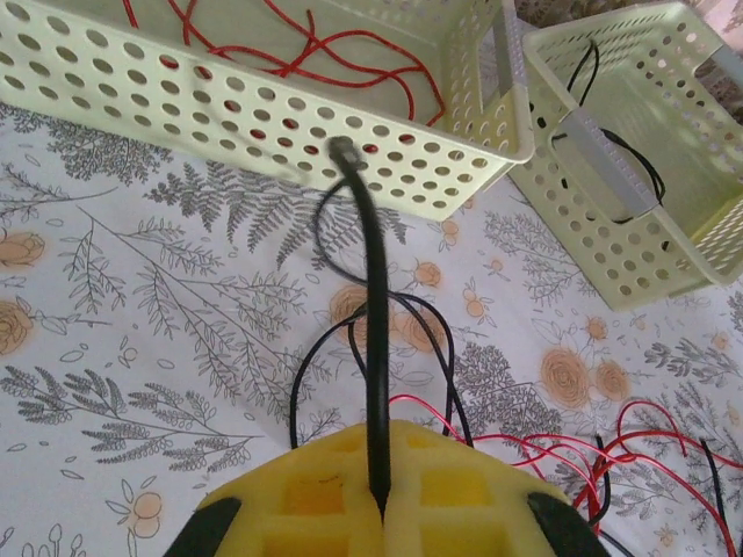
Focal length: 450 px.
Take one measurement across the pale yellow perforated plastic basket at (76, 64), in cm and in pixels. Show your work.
Real size ~ 27.5 cm
Opposite edges: (31, 109), (527, 109)
Size in pixels = 527 - 31 = 496 px
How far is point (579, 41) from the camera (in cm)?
36.6
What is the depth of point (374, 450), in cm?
7.0
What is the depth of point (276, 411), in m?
0.23
